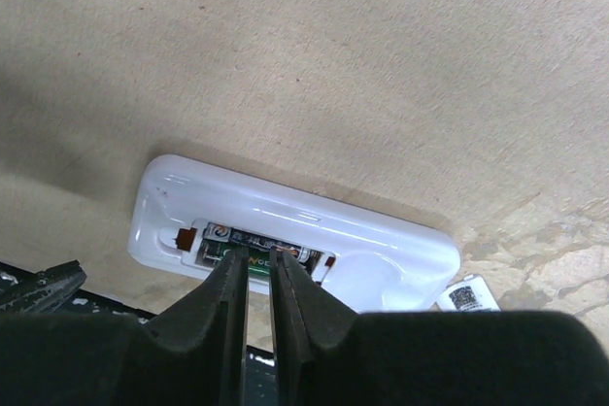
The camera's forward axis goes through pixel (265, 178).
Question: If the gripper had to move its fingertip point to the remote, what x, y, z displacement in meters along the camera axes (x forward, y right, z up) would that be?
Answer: (0.001, -0.009, 0.020)

